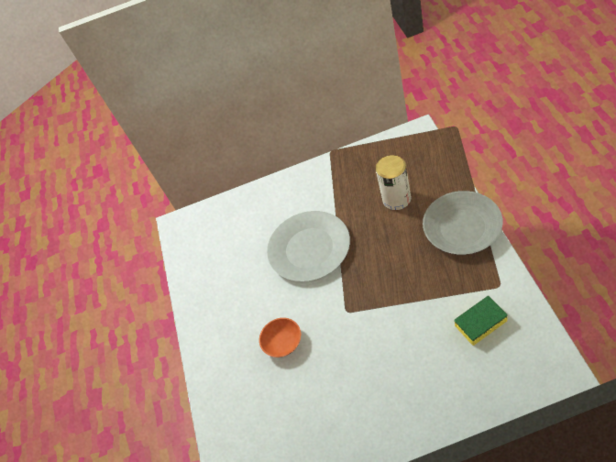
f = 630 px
[request] Please tell me whether the plate @ column 462, row 222 or pixel column 118, row 456 is farther from the camera.
[reply] pixel column 118, row 456
[request] Please tell me whether pixel column 606, row 280 or the sponge @ column 480, row 320 is farther from the camera.
[reply] pixel column 606, row 280
[request] Please tell me whether pixel column 481, row 181 or the can @ column 393, row 182 is farther from the camera.
[reply] pixel column 481, row 181
[request] Please tell me whether pixel column 606, row 269 or the bowl @ column 280, row 337 is farther from the camera.
[reply] pixel column 606, row 269
[request] Pixel column 342, row 433 is less than 8.5 feet from camera, true? True or false?
[reply] true
[request] What distance is pixel column 496, row 387 from the camera at (feet)? Leave out the unit.
[reply] 3.8
[request] In this picture, how far from the camera is pixel column 278, row 340 (feet)? Leave out the unit.
[reply] 4.3
[request] What distance is there between the can @ column 393, row 182 and pixel column 496, row 387 (feet)? Leave out the unit.
[reply] 1.6
